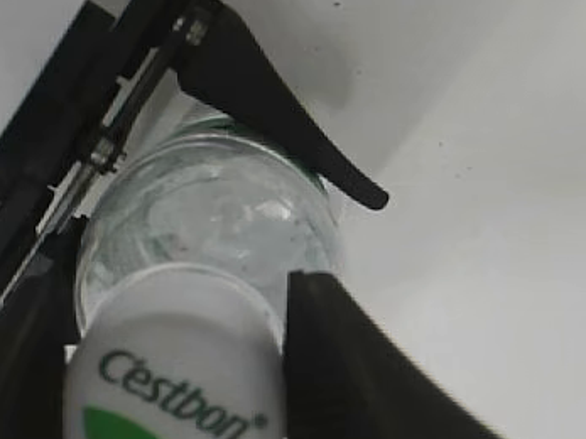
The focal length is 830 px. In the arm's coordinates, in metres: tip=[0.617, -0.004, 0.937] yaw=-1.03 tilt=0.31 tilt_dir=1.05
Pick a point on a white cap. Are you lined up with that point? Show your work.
White cap: at (174, 428)
Where the gripper would land: (178, 336)
Gap right in the image ≈ 0.003 m
Gap up in the image ≈ -0.003 m
Image right, in the arm's axes = (cos(yaw), sin(yaw)) = (cos(-1.03), sin(-1.03)) = (0.515, -0.857)
Image up, in the arm's axes = (-sin(yaw), cos(yaw)) = (0.857, 0.515)
Move = gap right × image right + gap up × image up = 0.003 × (0.515, -0.857) + (-0.003) × (0.857, 0.515) = (-0.001, -0.004) m
Goal = tip + move = (0.617, -0.004) + (-0.001, -0.004) = (0.616, -0.008) m
Distance to move = √((-0.001)² + (-0.004)²) = 0.004 m
Lined up (within 0.02 m)? 0.004 < 0.02, so yes
